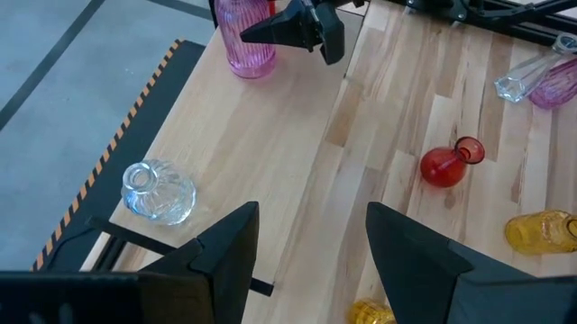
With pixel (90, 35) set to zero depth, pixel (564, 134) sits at -108.1 cm.
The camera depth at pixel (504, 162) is 52.2 cm.
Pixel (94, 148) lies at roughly 139.2 cm from the camera.
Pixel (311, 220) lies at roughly 47.9 cm from the camera.
